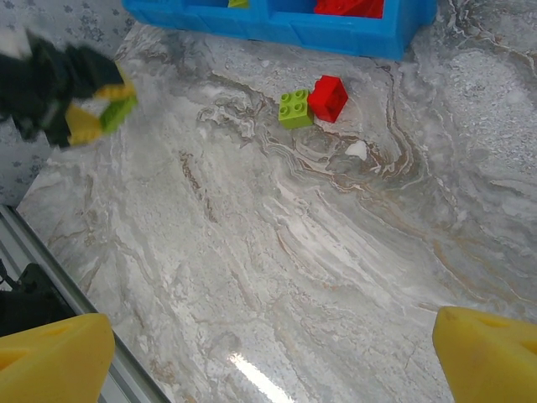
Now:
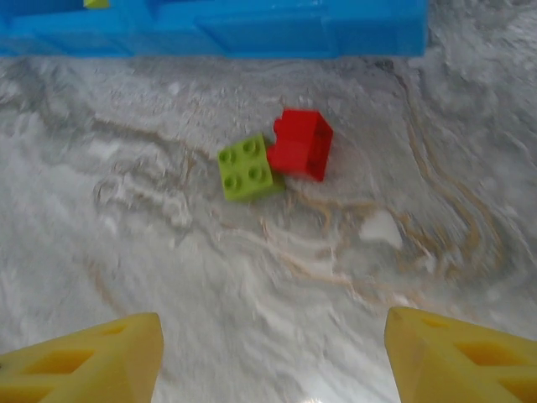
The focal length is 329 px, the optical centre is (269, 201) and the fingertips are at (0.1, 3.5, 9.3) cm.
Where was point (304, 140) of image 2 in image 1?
[328, 90]
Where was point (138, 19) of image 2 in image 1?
[261, 16]
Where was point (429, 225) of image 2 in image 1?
[383, 151]
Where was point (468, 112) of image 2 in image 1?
[420, 98]
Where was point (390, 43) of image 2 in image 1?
[383, 50]
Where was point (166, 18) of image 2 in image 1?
[276, 17]
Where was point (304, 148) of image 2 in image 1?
[327, 94]
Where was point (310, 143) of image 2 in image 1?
[331, 93]
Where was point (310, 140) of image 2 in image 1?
[331, 91]
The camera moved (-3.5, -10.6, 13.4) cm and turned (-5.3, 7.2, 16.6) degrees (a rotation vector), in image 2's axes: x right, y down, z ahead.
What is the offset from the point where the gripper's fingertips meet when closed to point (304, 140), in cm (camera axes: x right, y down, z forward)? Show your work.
Match in image 1: (328, 90)
Lens distortion: small
Corrected for the turn = (328, 90) rotated by (5.3, -7.2, -16.6) degrees = (249, 50)
Parallax in y = 50 − 140 = -90 px
Pixels from centre = 50 − 201 = -151 px
Depth = (focal length × move down − pixels from centre × move ahead) ÷ parallax = (329 × (-10.6) − (-151) × 13.4) ÷ (-90) = (-3487.4 − (-2023.4)) ÷ (-90) = -1464 ÷ (-90) = 16.3 cm
Right of the camera = (x − centre x) × depth ÷ focal length = (304 − 269) × 16.3 ÷ 329 = 1.7 cm
Down from the camera = (y − centre y) × depth ÷ focal length = (140 − 201) × 16.3 ÷ 329 = -3.0 cm
Offset = (right, down, depth) − fingertips = (1.7, -3.0, 16.3) − (0.1, 3.5, 9.3) = (1.6, -6.5, 7.0) cm
Would closing now pinch that exact spot? no
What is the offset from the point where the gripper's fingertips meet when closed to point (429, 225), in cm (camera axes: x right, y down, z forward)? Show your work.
Match in image 1: (383, 151)
Lens distortion: small
Corrected for the turn = (383, 151) rotated by (5.3, -7.2, -16.6) degrees = (318, 97)
Parallax in y = 97 − 225 = -128 px
Pixels from centre = 97 − 201 = -104 px
Depth = (focal length × move down − pixels from centre × move ahead) ÷ parallax = (329 × (-10.6) − (-104) × 13.4) ÷ (-128) = (-3487.4 − (-1393.6)) ÷ (-128) = -2093.8 ÷ (-128) = 16.4 cm
Right of the camera = (x − centre x) × depth ÷ focal length = (429 − 269) × 16.4 ÷ 329 = 8.0 cm
Down from the camera = (y − centre y) × depth ÷ focal length = (225 − 201) × 16.4 ÷ 329 = 1.2 cm
Offset = (right, down, depth) − fingertips = (8.0, 1.2, 16.4) − (0.1, 3.5, 9.3) = (7.9, -2.3, 7.1) cm
Would closing now pinch that exact spot? no
